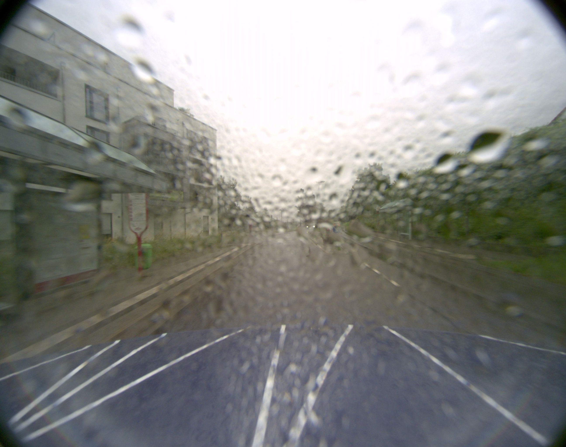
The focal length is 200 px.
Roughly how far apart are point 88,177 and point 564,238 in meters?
12.7

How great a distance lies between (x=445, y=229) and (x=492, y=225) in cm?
328

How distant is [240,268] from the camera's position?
766cm

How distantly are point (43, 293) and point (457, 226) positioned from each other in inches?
661

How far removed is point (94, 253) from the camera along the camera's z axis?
440 cm

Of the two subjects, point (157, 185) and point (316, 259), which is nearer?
point (157, 185)

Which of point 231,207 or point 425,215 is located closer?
point 425,215

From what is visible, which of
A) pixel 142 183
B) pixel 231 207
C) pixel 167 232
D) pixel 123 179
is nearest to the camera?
pixel 123 179

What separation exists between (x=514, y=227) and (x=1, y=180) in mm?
14989

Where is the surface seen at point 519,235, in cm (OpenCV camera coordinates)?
(951, 38, 802)

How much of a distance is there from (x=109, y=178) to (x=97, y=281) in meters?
2.81

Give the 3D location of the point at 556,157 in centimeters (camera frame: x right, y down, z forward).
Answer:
(1117, -277, 814)

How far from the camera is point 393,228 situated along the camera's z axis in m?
21.0

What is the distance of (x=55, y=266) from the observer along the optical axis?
370 cm

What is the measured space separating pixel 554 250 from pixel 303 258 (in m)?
8.78

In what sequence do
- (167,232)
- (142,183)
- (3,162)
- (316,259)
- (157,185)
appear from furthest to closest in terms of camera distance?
(167,232) > (316,259) > (157,185) > (142,183) > (3,162)

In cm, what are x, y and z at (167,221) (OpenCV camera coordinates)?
(-1177, -44, 2002)

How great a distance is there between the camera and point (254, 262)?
8907 mm

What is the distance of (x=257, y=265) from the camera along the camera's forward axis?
26.3 ft

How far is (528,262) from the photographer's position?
249 inches

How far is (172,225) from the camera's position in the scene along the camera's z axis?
64.8 ft

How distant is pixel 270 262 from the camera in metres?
8.58
